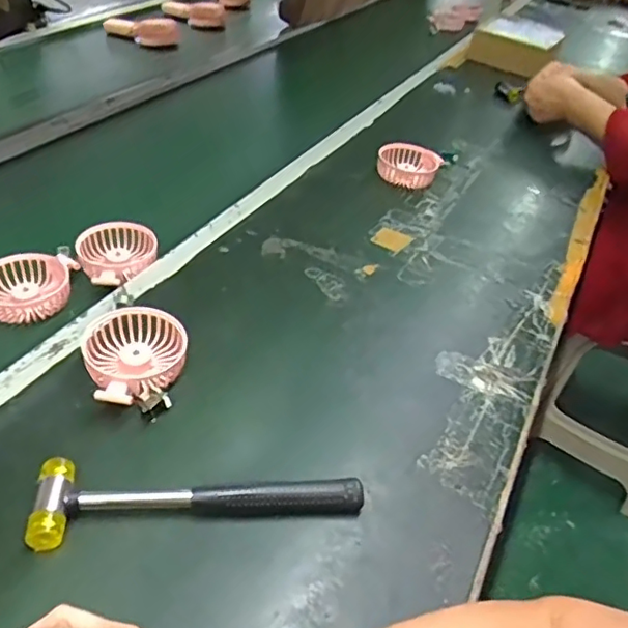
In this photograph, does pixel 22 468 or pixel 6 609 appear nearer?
pixel 6 609

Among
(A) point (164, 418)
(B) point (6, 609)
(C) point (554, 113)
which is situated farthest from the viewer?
(C) point (554, 113)

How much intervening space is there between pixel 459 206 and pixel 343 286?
275 mm

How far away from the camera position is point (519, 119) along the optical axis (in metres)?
1.141

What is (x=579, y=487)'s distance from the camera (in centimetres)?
131.9

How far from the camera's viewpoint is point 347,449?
51.7 cm

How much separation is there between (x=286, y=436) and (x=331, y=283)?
0.226 meters

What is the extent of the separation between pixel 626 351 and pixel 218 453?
1.356m

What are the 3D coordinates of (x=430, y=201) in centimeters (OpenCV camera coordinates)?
(16.9, -16.3, 87.9)

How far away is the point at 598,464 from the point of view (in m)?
1.303

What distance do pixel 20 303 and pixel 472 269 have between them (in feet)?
1.724

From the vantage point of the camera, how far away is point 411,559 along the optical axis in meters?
0.448

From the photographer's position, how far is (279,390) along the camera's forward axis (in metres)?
0.547

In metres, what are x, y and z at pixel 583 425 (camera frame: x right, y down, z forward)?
(0.585, 0.241, 1.313)

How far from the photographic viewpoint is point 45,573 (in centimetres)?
40.2

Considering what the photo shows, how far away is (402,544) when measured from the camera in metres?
0.455

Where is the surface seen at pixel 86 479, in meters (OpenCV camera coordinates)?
(-0.175, 0.127, 0.460)

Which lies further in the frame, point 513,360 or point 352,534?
point 513,360

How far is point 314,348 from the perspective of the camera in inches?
23.44

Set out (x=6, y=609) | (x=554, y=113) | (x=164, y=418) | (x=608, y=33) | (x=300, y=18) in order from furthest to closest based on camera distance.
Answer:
(x=608, y=33) > (x=300, y=18) > (x=554, y=113) > (x=164, y=418) > (x=6, y=609)

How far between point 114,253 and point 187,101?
0.594 meters

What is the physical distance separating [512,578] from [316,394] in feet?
2.714

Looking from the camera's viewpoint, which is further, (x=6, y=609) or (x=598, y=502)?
(x=598, y=502)
